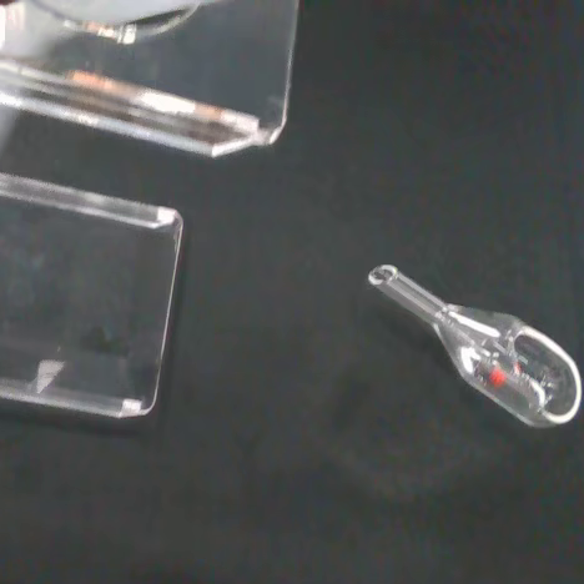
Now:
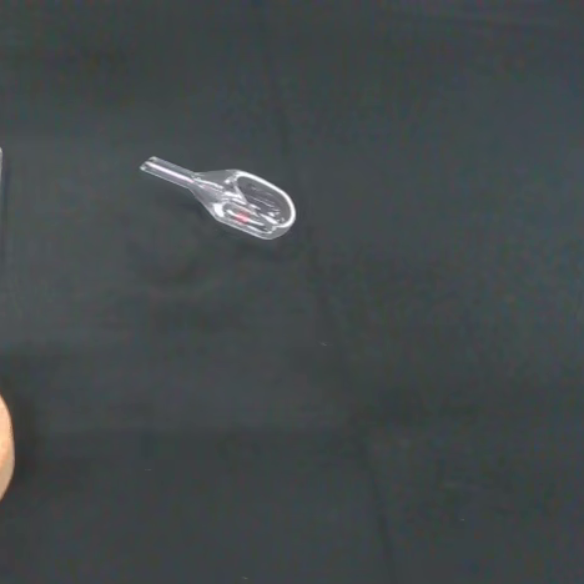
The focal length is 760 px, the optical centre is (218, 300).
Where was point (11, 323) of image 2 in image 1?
[169, 529]
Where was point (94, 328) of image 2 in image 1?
[280, 552]
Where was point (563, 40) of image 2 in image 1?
out of view
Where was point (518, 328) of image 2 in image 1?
out of view
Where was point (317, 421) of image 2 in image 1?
out of view
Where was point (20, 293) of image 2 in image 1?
[185, 477]
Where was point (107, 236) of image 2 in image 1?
[311, 387]
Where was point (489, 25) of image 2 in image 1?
out of view
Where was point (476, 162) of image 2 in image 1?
out of view
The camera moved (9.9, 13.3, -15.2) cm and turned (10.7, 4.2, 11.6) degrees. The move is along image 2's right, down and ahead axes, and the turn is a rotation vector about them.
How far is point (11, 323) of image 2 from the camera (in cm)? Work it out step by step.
Match in image 1: (169, 529)
Lens distortion: small
Without the rotation = (169, 529) rotated by (-10.7, -4.2, -11.6) degrees = (173, 708)
Shift in y = 708 − 323 = 385 px
Pixels from centre = 708 − 300 = 408 px
Depth = (focal length × move down − pixels from centre × move ahead) / shift = (760 × 13.3 − 408 × (-15.2)) / 385 = (10108 − (-6201.6)) / 385 = 16309.6 / 385 = 42.4 cm
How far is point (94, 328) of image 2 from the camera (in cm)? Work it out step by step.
Match in image 1: (280, 552)
Lens distortion: small
Without the rotation = (280, 552) rotated by (-10.7, -4.2, -11.6) degrees = (295, 705)
Shift in y = 705 − 328 = 377 px
Pixels from centre = 705 − 300 = 405 px
Depth = (focal length × move down − pixels from centre × move ahead) / shift = (760 × 13.3 − 405 × (-15.2)) / 377 = (10108 − (-6156)) / 377 = 16264 / 377 = 43.1 cm
